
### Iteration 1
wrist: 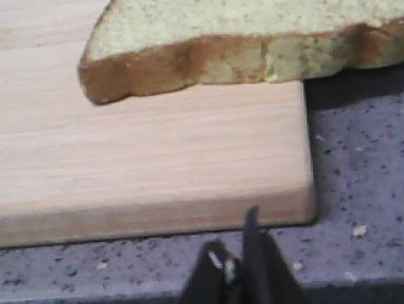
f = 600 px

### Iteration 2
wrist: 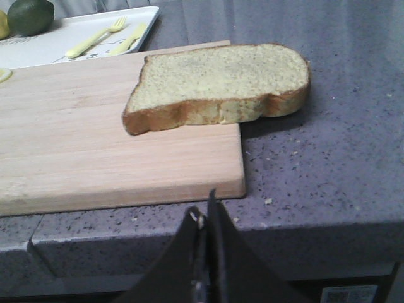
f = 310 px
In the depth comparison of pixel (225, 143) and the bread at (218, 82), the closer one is pixel (225, 143).
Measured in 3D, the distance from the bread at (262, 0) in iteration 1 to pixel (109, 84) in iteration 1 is 7.1 cm.
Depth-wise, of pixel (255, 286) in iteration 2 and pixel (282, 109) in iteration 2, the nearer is pixel (255, 286) in iteration 2.
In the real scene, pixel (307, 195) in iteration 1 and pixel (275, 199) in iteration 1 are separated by 1.0 cm, point to point.
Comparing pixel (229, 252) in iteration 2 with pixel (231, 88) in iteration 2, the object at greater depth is pixel (231, 88) in iteration 2.
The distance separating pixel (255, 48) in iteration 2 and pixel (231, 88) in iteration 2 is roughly 8.1 cm.
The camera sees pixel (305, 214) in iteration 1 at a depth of 18.3 cm.
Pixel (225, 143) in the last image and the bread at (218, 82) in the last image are 6.0 cm apart.
